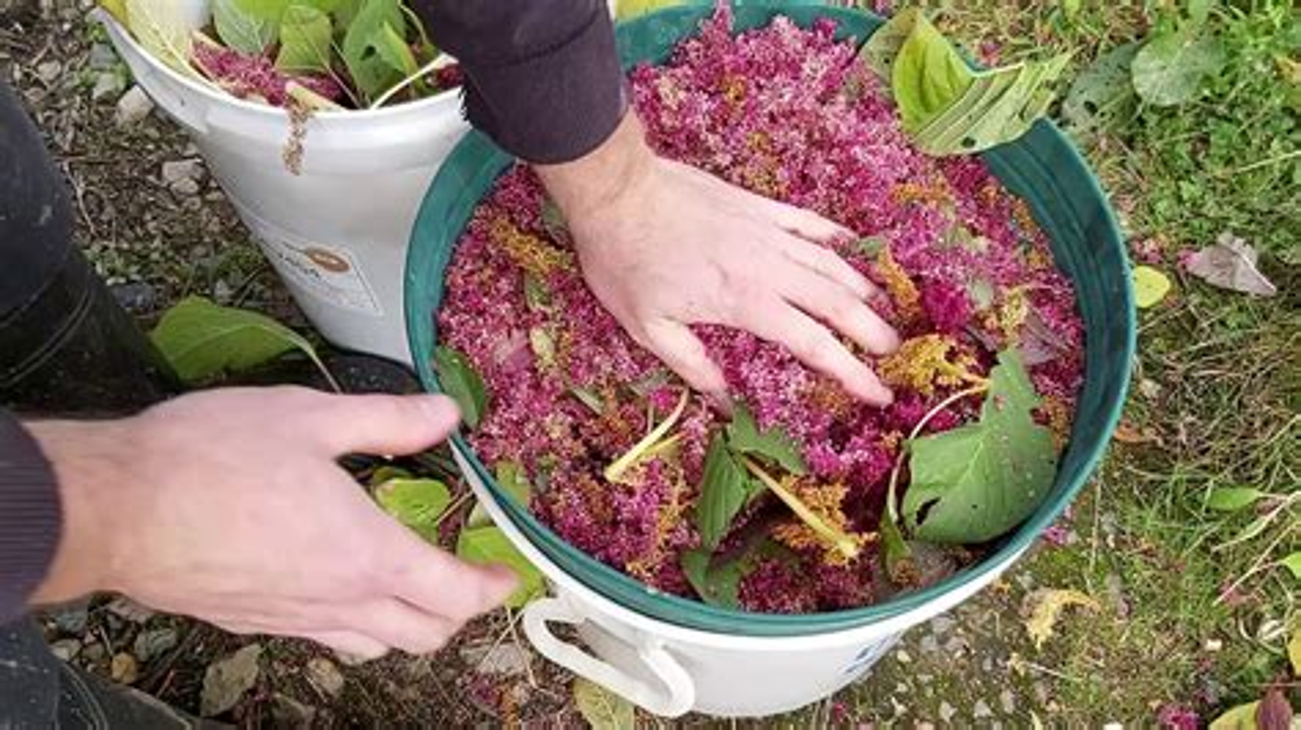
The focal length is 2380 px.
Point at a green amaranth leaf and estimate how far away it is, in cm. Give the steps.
Position in the image: (983, 467)
Edges: (929, 539), (1033, 388)
Span in the image = √((1033 - 929)² + (539 - 388)²) = 183 px
Real span ≈ 9.0 cm
Distance from the camera = focal length × real span / span in the image = 2380 × 9.0 / 183 = 117.0 cm
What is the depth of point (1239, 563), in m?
1.522
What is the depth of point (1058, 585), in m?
1.518
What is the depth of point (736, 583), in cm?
116.9
